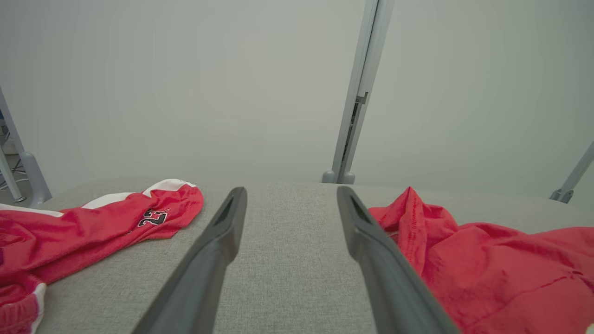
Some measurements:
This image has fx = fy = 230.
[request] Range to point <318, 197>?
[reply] 14.6 inches
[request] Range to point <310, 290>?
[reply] 8.4 inches
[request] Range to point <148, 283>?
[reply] 7.9 inches
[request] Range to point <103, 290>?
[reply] 7.5 inches
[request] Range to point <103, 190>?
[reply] 13.5 inches
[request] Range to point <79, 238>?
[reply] 8.0 inches
